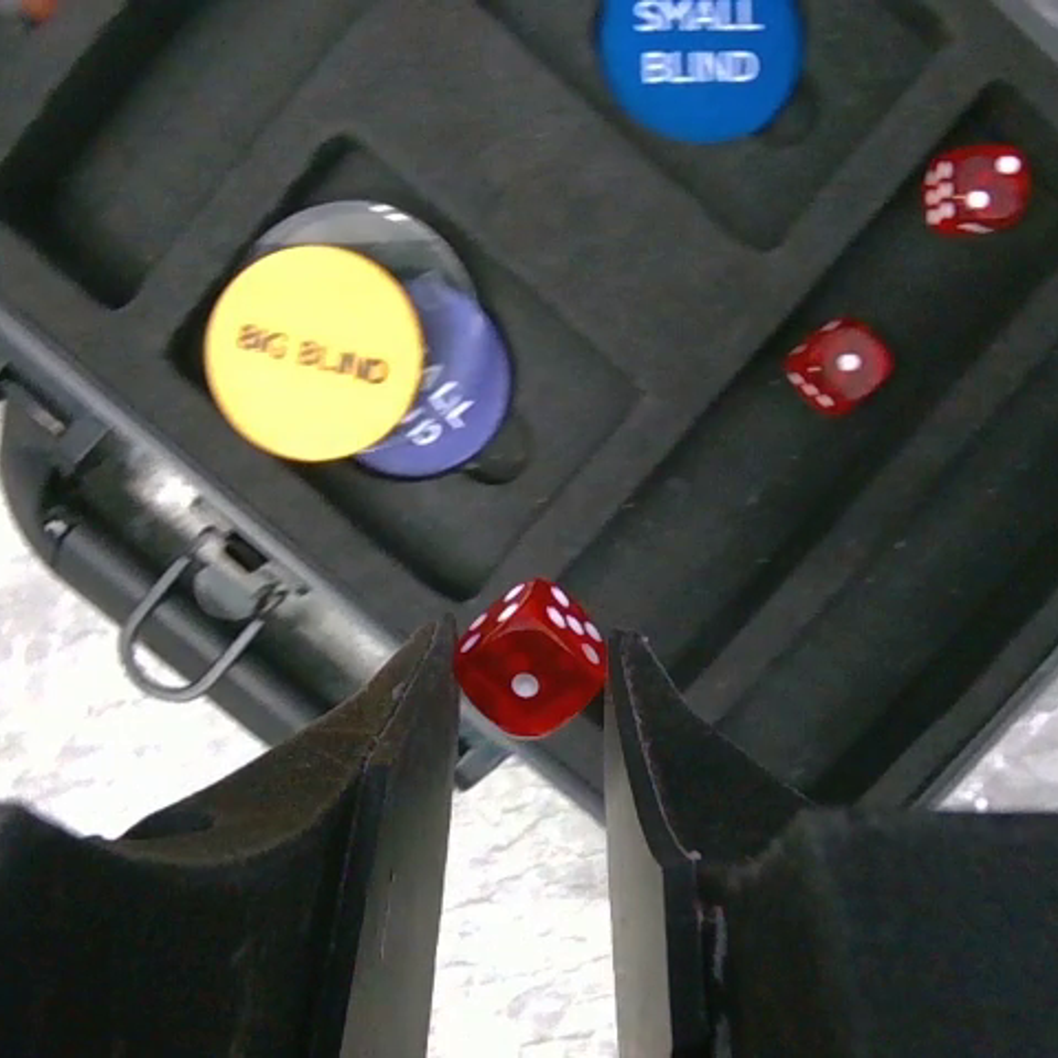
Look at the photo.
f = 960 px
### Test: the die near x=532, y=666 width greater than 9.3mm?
Yes.

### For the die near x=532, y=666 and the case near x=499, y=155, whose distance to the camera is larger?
The case.

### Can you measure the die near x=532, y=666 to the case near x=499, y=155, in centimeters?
12.6cm.

